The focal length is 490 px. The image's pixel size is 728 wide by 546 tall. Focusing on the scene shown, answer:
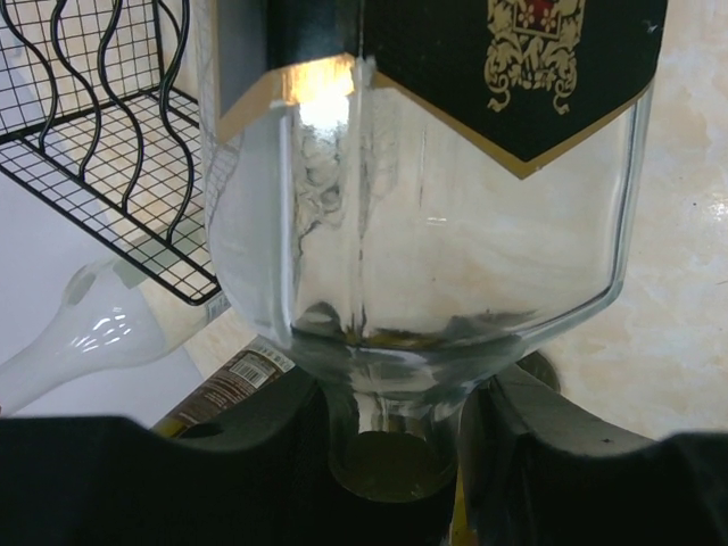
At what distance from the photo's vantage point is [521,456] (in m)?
0.069

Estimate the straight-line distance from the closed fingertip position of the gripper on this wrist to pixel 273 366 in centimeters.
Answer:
27.6

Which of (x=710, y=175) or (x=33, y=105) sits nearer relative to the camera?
(x=710, y=175)

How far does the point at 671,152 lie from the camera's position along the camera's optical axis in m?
0.233

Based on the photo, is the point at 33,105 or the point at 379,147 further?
the point at 33,105

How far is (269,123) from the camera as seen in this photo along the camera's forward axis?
0.210 ft

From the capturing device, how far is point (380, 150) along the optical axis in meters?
0.061

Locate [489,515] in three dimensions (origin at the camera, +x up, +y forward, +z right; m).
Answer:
(-0.047, 0.094, 0.025)

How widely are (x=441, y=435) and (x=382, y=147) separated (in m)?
0.064

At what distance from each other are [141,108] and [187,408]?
255 mm

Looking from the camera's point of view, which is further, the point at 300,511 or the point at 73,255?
the point at 73,255

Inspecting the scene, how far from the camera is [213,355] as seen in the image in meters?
0.675

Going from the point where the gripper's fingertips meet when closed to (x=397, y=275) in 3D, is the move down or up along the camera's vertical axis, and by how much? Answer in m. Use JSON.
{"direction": "up", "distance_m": 0.019}

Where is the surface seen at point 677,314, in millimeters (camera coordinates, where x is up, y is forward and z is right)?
(-25, 275, 186)

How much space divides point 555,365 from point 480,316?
0.310 m

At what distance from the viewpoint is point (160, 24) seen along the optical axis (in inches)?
15.51

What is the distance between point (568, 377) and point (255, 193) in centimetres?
33.4

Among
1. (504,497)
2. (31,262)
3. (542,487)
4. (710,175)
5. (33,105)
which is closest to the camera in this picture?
(542,487)

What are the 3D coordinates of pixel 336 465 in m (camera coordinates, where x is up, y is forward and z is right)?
(-0.039, 0.101, -0.005)

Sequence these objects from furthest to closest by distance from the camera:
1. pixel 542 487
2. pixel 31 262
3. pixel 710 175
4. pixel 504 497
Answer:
pixel 31 262
pixel 710 175
pixel 504 497
pixel 542 487

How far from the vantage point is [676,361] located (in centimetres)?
29.1

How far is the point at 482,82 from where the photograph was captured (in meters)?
0.060

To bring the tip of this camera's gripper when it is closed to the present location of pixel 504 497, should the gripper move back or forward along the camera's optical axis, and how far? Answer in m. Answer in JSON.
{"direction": "back", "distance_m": 0.069}

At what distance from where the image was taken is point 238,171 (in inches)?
2.77

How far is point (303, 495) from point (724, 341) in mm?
291

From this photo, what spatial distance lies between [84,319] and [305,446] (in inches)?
13.14

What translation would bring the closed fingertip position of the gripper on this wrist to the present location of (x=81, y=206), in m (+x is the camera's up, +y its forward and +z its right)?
(0.061, 0.175, -0.190)
